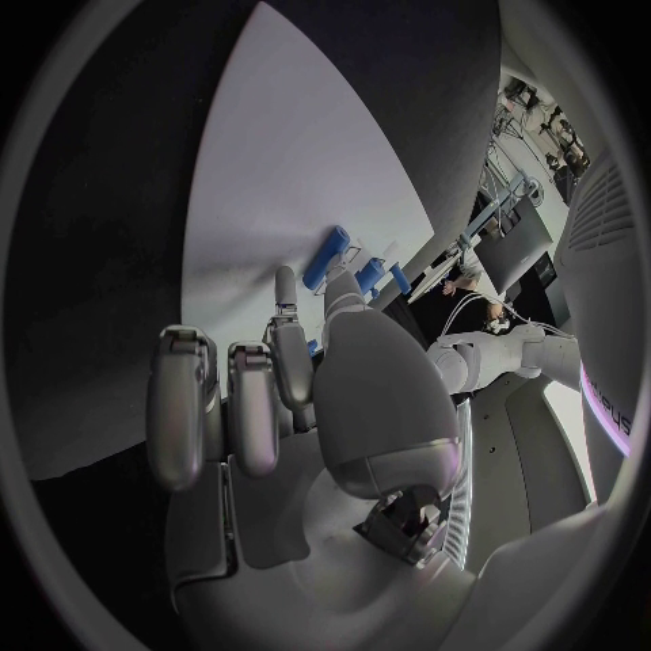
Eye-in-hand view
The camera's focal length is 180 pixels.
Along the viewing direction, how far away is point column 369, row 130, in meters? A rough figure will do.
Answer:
0.07 m
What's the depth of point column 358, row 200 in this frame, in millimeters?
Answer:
117 mm
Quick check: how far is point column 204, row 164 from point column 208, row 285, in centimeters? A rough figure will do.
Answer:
6 cm
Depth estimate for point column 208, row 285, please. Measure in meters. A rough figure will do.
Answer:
0.10 m
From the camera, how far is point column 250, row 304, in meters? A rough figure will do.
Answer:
0.14 m
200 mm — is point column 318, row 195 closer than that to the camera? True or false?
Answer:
true
